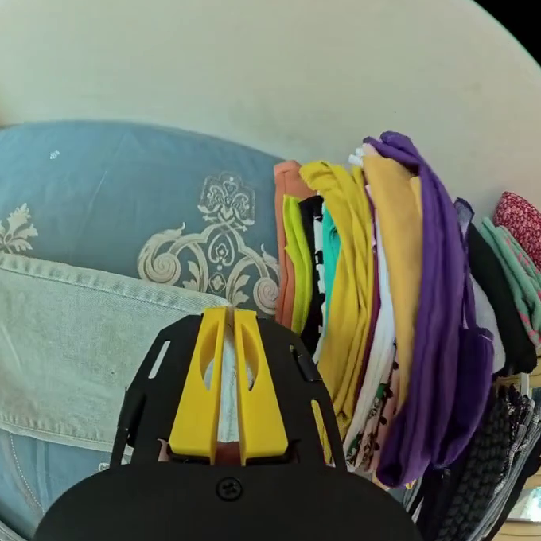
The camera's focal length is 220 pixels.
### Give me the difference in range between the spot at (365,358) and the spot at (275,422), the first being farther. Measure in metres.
The range offset of the spot at (365,358) beyond the spot at (275,422) is 0.113 m.

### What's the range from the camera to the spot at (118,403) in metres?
Measured from the camera, the spot at (118,403) is 0.179 m away.

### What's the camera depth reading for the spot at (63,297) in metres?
Relative to the camera, the spot at (63,297) sits at a depth of 0.200 m.

